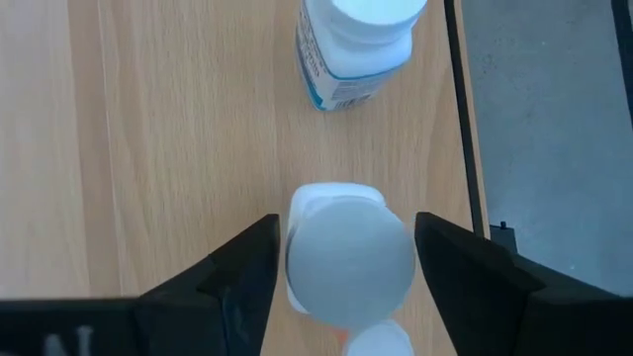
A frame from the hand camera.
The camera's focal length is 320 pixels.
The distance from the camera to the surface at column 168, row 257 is 16 cm.
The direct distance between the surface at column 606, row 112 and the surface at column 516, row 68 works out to 41 cm.
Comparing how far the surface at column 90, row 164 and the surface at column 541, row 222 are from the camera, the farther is the surface at column 541, row 222.
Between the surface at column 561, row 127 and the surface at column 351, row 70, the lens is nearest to the surface at column 351, row 70.
